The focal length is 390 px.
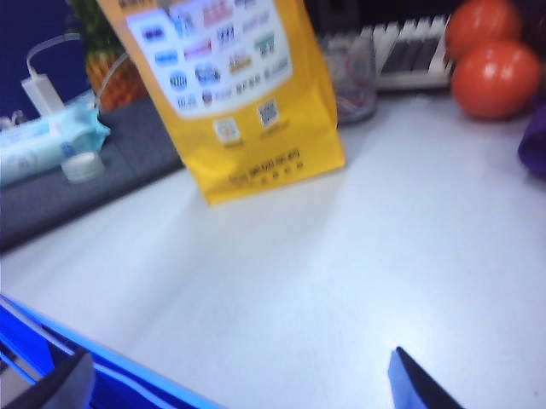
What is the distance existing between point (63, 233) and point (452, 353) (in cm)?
41.1

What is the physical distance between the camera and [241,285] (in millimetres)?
309

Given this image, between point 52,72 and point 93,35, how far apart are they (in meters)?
0.179

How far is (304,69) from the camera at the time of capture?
1.135 feet

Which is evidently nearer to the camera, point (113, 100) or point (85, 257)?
point (85, 257)

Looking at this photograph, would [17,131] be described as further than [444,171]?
Yes

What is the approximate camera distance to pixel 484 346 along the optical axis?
0.224 meters

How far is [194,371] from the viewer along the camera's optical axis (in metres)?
0.258

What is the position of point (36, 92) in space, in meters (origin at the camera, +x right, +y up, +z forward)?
(-0.437, 0.201, 0.704)

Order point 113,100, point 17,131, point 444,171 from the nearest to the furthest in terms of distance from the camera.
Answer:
point 444,171 < point 17,131 < point 113,100

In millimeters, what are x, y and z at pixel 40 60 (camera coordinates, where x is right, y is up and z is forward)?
(-453, 273, 742)

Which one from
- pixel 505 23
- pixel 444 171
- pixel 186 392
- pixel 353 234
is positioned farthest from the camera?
pixel 505 23

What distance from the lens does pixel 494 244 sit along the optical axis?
282 millimetres

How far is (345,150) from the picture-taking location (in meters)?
0.438

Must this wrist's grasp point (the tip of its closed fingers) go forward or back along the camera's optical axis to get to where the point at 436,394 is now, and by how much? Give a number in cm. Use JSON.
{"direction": "back", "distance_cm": 2.0}

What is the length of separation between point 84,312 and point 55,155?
0.960ft

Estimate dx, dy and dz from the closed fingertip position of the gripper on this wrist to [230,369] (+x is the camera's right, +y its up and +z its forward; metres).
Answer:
(-0.022, -0.071, 0.157)

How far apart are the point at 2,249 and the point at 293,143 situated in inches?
13.83

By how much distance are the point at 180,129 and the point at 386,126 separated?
0.238m

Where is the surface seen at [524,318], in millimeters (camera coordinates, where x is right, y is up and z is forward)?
(147, -69, 232)

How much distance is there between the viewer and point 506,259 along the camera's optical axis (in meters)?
0.269

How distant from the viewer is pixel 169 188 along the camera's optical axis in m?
0.467

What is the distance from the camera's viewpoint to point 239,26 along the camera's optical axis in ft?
1.027

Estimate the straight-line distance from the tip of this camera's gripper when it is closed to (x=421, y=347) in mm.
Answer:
174

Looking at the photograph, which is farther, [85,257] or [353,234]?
[85,257]

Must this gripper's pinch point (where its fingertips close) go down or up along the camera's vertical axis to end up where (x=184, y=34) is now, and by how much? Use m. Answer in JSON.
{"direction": "up", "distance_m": 0.171}

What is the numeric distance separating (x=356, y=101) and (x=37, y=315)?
15.58 inches
